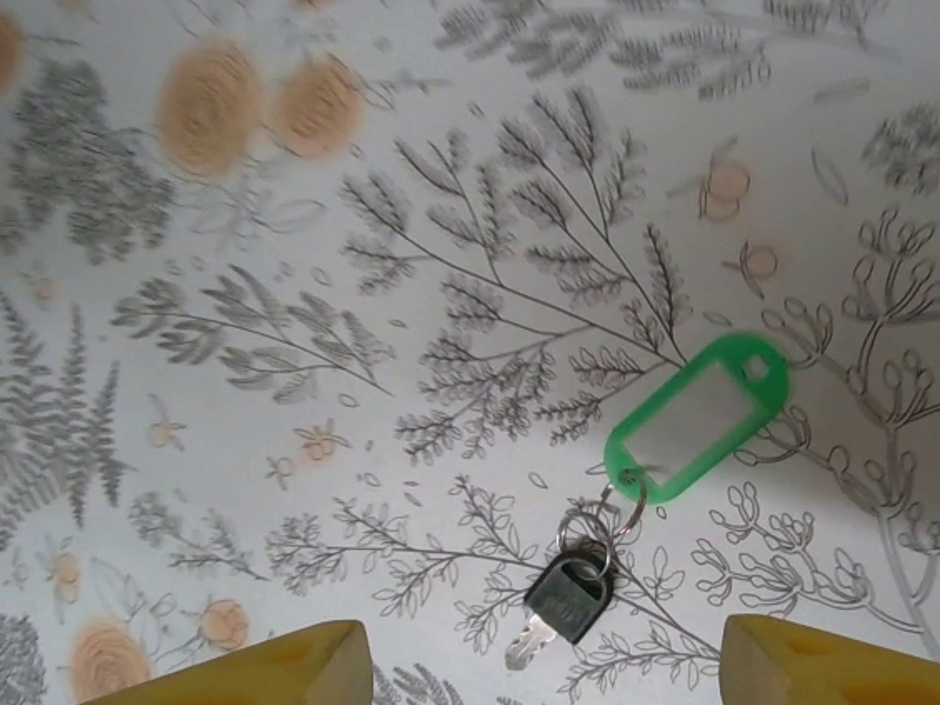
Q: One statement says the green tag at 709,419 is right of the image centre; another says it is left. Which should be accepted, the first or the second?
A: The first.
Q: If the camera were level and pointing due south, would the green tag at 709,419 be toward the east or west?
A: West.
